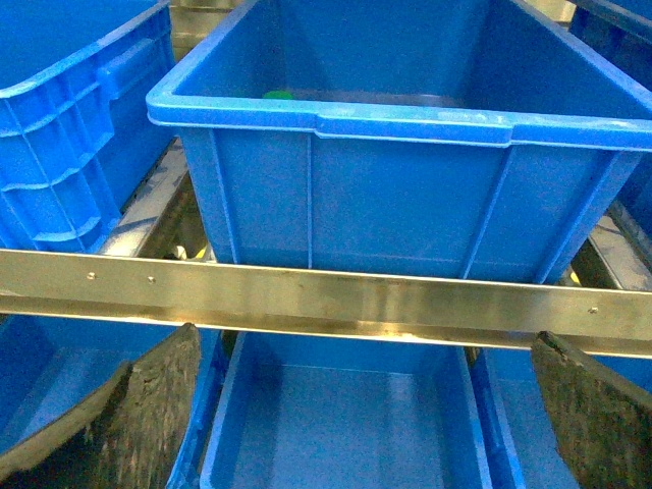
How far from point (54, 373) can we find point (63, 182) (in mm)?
666

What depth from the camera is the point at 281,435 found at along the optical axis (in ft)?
2.62

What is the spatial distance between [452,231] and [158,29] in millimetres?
414

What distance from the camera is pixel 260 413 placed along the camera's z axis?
828mm

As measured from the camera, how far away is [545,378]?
0.319 feet

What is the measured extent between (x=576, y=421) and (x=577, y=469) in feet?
0.03

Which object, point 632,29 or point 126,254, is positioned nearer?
point 126,254

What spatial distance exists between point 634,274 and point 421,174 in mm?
248

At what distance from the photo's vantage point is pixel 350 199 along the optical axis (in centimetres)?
31.7

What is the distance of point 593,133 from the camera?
0.26 meters

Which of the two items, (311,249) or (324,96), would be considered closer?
(311,249)

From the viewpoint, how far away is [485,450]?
0.69 metres

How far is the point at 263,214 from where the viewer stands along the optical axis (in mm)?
332

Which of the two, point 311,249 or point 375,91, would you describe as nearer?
point 311,249

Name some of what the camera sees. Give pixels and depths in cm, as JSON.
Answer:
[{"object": "deep blue plastic bin", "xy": [408, 199], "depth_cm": 31.4}]

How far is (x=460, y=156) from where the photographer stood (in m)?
0.28

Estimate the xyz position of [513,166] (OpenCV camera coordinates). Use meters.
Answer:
(0.134, -0.060, 0.287)

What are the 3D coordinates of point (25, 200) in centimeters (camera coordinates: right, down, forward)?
(-25.3, -4.3, 34.0)
